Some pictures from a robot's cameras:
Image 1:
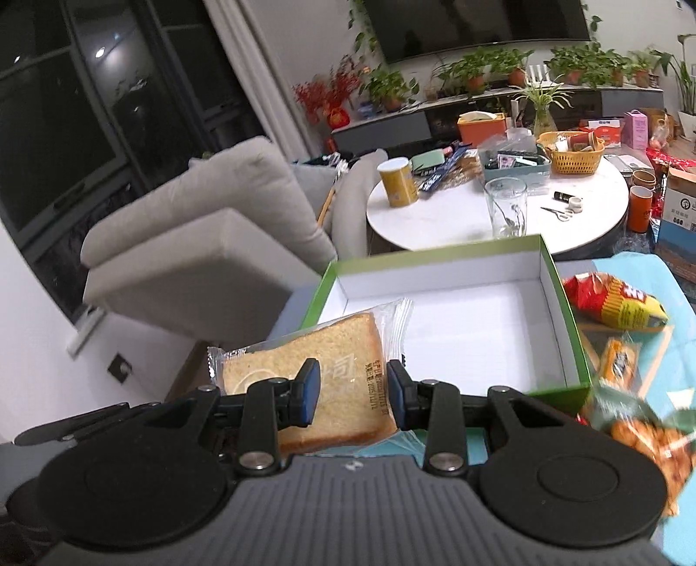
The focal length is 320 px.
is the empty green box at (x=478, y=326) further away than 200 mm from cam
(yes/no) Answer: Yes
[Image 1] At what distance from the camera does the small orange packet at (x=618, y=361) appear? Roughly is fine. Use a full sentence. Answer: Seen from the camera, the small orange packet at (x=618, y=361) lies at a depth of 191 mm.
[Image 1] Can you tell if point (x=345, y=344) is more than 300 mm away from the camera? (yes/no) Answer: No
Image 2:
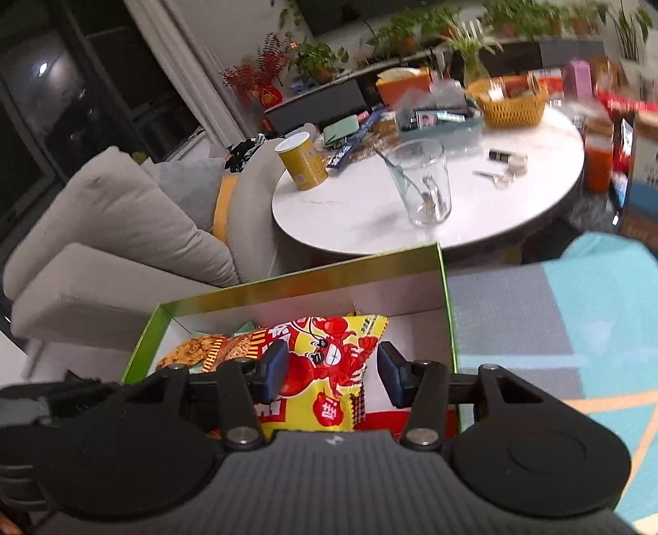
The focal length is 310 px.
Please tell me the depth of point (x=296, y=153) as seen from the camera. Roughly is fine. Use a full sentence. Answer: Measured from the camera, point (x=296, y=153) is 648 mm away.
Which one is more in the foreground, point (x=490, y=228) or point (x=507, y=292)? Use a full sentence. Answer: The nearer to the camera, of point (x=490, y=228) and point (x=507, y=292), is point (x=507, y=292).
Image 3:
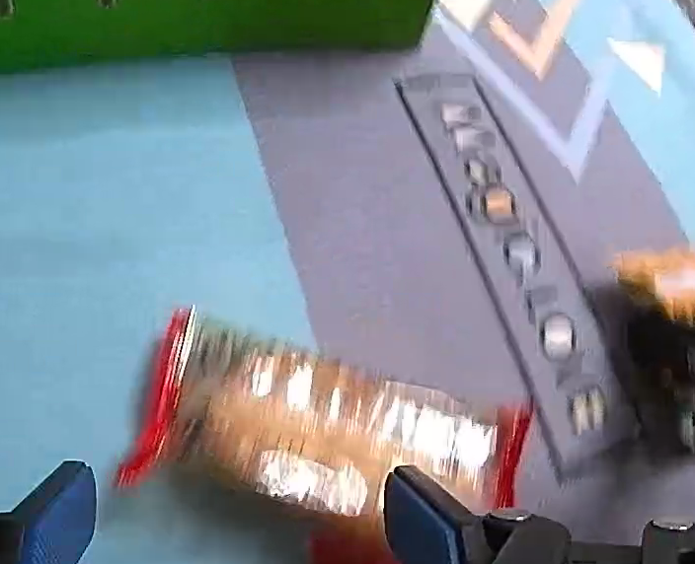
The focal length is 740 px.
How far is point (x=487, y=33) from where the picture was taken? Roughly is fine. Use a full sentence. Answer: Point (x=487, y=33) has a depth from the camera of 324 mm.
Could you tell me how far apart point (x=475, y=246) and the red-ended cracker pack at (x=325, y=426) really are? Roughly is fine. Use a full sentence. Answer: Between point (x=475, y=246) and the red-ended cracker pack at (x=325, y=426), the distance is 100 mm.
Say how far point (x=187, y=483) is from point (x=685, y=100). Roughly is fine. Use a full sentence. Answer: Point (x=187, y=483) and point (x=685, y=100) are 299 mm apart.
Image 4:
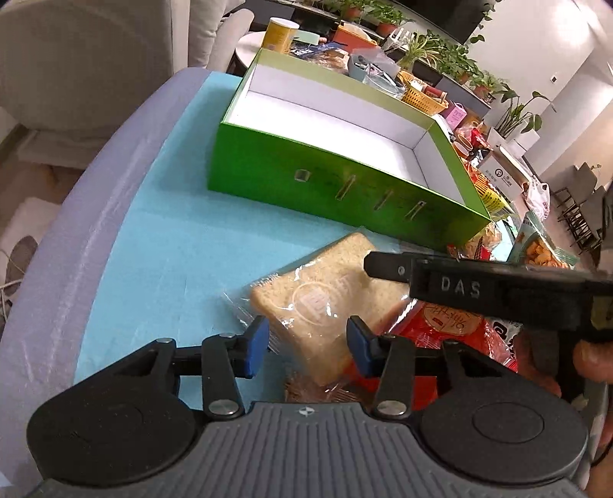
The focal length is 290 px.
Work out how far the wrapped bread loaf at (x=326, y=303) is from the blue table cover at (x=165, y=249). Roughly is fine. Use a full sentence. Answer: The 3D distance between the wrapped bread loaf at (x=326, y=303) and the blue table cover at (x=165, y=249) comes to 119 mm.
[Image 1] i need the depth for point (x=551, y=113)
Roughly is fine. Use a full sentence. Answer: Point (x=551, y=113) lies at roughly 1662 mm from the camera.
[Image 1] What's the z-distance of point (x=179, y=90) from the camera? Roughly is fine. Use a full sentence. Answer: In camera coordinates, point (x=179, y=90) has a depth of 1364 mm.
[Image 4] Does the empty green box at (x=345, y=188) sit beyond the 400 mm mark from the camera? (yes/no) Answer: No
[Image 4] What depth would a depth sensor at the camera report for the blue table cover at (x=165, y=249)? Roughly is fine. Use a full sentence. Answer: Seen from the camera, the blue table cover at (x=165, y=249) lies at a depth of 189 mm.
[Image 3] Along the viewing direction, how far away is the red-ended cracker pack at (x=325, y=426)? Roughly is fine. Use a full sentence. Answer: From the lens, the red-ended cracker pack at (x=325, y=426) is about 178 mm away.
